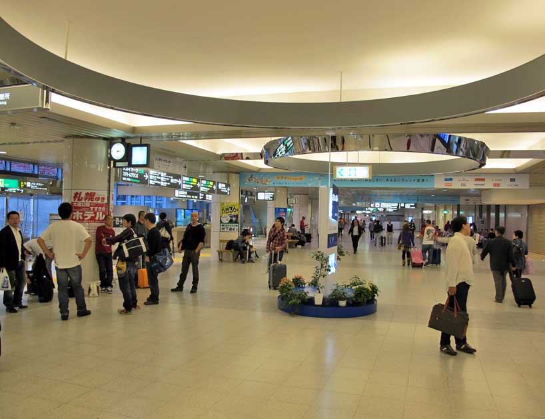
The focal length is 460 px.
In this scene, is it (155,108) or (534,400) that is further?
(155,108)

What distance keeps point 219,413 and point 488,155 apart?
9816 mm

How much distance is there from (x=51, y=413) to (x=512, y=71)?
6.07 m

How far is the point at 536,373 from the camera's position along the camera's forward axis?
483 cm

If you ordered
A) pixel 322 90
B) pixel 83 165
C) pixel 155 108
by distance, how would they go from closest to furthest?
pixel 155 108, pixel 322 90, pixel 83 165

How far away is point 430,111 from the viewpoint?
6.73 meters

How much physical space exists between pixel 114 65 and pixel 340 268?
9.61 m

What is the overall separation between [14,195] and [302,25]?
17.3 meters

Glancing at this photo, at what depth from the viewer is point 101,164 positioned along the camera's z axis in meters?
10.2

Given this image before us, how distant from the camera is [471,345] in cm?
589

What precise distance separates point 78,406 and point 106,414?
12.3 inches

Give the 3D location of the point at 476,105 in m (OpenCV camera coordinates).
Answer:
(2.71, -1.38, 6.10)

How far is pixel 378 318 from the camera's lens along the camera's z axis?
7.34 meters

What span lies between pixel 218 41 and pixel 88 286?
5.91 metres

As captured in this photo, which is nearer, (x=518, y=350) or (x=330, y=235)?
(x=518, y=350)

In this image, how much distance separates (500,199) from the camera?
73.3ft

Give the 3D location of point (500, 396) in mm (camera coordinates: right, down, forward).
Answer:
(2061, 1696, 4156)

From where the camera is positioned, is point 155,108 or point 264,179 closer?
point 155,108

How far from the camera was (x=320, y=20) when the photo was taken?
17.5 ft

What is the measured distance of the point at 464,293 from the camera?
5.50m

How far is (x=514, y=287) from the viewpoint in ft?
28.2

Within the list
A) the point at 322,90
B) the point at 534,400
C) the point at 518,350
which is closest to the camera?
the point at 534,400

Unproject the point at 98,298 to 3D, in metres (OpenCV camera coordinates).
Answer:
(-3.29, 1.69, 8.67)
